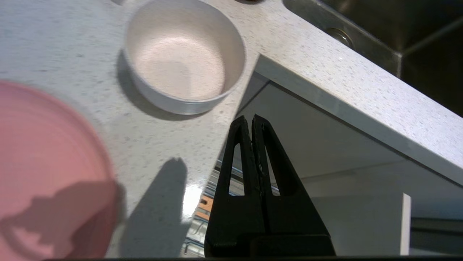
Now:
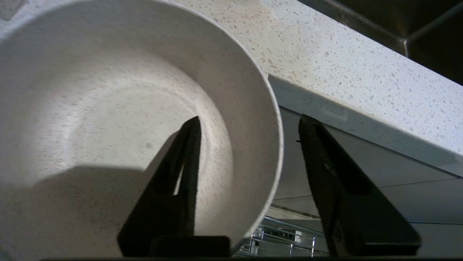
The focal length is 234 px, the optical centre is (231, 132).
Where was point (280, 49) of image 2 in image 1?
[269, 39]
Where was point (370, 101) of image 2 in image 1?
[328, 81]
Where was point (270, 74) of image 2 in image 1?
[260, 53]
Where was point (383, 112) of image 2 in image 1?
[336, 90]
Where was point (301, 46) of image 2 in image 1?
[285, 39]
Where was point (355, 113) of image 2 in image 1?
[316, 88]
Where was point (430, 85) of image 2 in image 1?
[379, 79]
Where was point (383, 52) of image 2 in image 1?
[346, 51]
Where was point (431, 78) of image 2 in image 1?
[381, 74]
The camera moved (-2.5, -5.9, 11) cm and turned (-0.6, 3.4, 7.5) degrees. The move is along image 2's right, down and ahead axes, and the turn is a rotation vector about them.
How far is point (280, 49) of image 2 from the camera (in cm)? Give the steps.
In image 1: (269, 39)
Lens distortion: small
Without the rotation = (269, 39) rotated by (0.6, -3.4, -7.5) degrees = (242, 33)
Parallax in x = 242 - 280 = -38 px
Pixels from centre = 242 - 231 = 11 px
Depth = (focal length * move right - pixels from centre * move ahead) / parallax = (234 * (-2.5) - 11 * 11) / (-38) = (-585 - 121) / (-38) = -706 / (-38) = 18.6 cm
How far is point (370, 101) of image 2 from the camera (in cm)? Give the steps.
In image 1: (328, 81)
Lens distortion: small
Without the rotation = (328, 81) rotated by (0.6, -3.4, -7.5) degrees = (305, 68)
Parallax in x = 305 - 370 = -65 px
Pixels from centre = 305 - 231 = 74 px
Depth = (focal length * move right - pixels from centre * move ahead) / parallax = (234 * (-2.5) - 74 * 11) / (-65) = (-585 - 814) / (-65) = -1399 / (-65) = 21.5 cm
